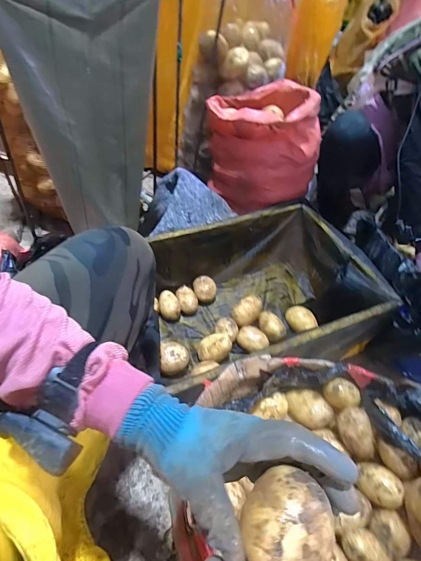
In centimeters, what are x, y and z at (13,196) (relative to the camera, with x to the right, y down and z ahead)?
(-76.5, -32.4, 127.3)

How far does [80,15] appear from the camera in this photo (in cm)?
60.5

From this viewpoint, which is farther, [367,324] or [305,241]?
[305,241]

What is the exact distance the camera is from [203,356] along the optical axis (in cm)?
81.6

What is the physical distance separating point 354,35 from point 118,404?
2.016 metres

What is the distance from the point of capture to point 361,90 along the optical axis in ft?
3.459

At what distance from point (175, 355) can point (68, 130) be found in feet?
1.822

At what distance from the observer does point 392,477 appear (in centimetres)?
49.6

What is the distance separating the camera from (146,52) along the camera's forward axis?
69.9 cm

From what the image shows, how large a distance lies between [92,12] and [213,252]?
57.8 cm

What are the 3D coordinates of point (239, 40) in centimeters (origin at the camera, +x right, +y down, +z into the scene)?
(8.7, -73.4, 100.2)

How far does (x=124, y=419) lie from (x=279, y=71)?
112.4 centimetres

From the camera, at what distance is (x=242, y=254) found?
3.270 feet

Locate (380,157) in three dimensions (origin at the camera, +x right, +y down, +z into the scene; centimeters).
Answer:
(57.6, -41.4, 111.1)

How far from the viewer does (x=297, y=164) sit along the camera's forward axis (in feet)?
2.982

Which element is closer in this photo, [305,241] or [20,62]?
[20,62]

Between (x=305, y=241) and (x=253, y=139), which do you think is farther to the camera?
(x=305, y=241)

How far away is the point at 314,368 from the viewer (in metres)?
0.587

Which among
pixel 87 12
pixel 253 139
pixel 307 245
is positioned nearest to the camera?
pixel 87 12

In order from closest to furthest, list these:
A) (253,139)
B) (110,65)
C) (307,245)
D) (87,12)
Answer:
(87,12) → (110,65) → (253,139) → (307,245)

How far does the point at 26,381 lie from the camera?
27.5cm

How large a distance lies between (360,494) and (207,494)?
403mm

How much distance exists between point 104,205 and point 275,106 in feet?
1.823
